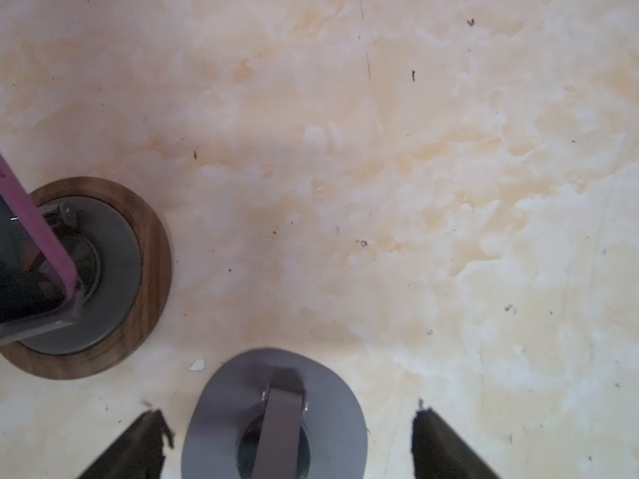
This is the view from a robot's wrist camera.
1. Would translating the empty grey stand near (x=340, y=442) in the image's +x direction increase its horizontal distance from the gripper? (yes/no)
Yes.
2. Toward the empty grey stand near (x=340, y=442) in the image: is the phone stand near (x=156, y=273) moved up or down?
down
3. With the phone stand near (x=156, y=273) as the goal, is the required motion of the empty grey stand near (x=340, y=442) to the left or to the right in the image?
left
